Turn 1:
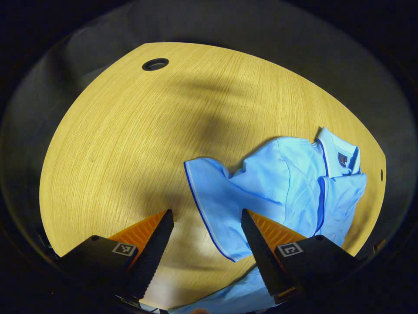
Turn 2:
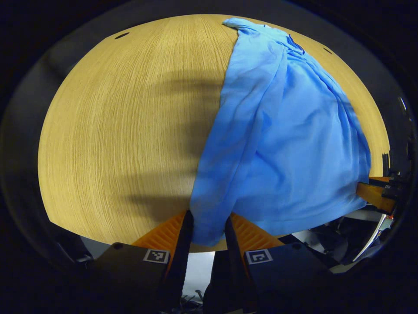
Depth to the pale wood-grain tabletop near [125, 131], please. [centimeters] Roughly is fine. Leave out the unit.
13
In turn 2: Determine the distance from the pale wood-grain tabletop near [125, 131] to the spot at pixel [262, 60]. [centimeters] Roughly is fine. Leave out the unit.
24
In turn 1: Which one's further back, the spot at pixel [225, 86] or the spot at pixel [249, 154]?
spot at pixel [225, 86]
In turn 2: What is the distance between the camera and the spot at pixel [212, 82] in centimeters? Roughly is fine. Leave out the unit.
15
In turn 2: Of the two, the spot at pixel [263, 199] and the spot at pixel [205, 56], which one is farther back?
spot at pixel [205, 56]
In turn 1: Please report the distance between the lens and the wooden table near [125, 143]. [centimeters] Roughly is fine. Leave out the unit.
17
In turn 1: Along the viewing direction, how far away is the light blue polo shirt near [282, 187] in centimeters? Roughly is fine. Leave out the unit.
16
